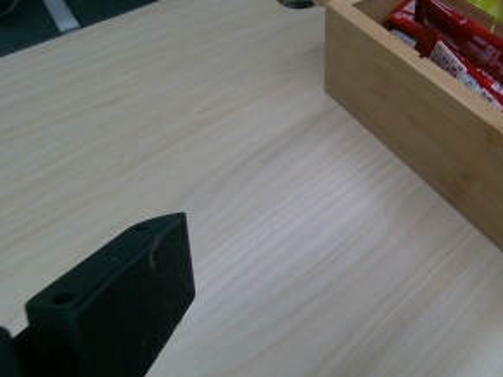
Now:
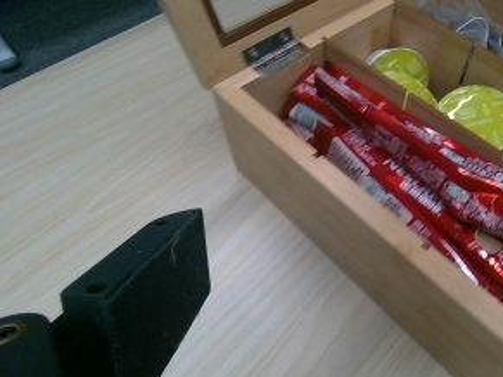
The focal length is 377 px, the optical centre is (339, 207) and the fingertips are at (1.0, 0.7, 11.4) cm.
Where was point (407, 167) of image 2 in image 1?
[497, 73]
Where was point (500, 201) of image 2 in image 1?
out of view
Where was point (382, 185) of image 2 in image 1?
[478, 82]
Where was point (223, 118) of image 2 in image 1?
[328, 34]
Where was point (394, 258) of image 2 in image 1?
[488, 136]
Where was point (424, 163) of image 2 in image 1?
out of view
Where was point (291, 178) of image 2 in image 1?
[391, 81]
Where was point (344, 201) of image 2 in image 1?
[447, 90]
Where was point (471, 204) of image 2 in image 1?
out of view
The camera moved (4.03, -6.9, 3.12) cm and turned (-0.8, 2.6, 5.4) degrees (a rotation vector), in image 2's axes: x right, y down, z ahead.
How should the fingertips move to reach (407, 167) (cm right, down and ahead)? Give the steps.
Match in image 1: (497, 73)
Lens distortion: small
With the camera's turn undone = (497, 73) rotated by (0.8, -2.6, -5.4) degrees = (465, 56)
Disparity in y = 56 - 167 = -111 px
Pixels from centre = 56 - 207 = -151 px
Depth = (focal length * move down - pixels from centre * move ahead) / disparity = (377 * (-6.9) - (-151) * 3.12) / (-111) = (-2601.3 - (-471.12)) / (-111) = -2130.18 / (-111) = 19.2 cm
Right of the camera = (x - centre x) * depth / focal length = (407 - 339) * 19.2 / 377 = 3.5 cm
Down from the camera = (y - centre y) * depth / focal length = (167 - 207) * 19.2 / 377 = -2.0 cm
Offset = (right, down, depth) - fingertips = (3.5, -2.0, 19.2) - (1.0, 0.7, 11.4) = (2.5, -2.7, 7.8) cm
Would closing now pinch that exact spot? no
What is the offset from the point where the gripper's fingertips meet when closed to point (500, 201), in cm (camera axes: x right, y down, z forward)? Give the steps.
Match in image 1: out of view, so can't triangulate
Depth by eye ~ 17.2 cm
Right of the camera = (x - centre x) * depth / focal length = (500 - 339) * 17.2 / 377 = 7.3 cm
Down from the camera = (y - centre y) * depth / focal length = (201 - 207) * 17.2 / 377 = -0.3 cm
Offset = (right, down, depth) - fingertips = (7.3, -0.3, 17.2) - (1.0, 0.7, 11.4) = (6.3, -1.0, 5.8) cm
Would closing now pinch that exact spot? no
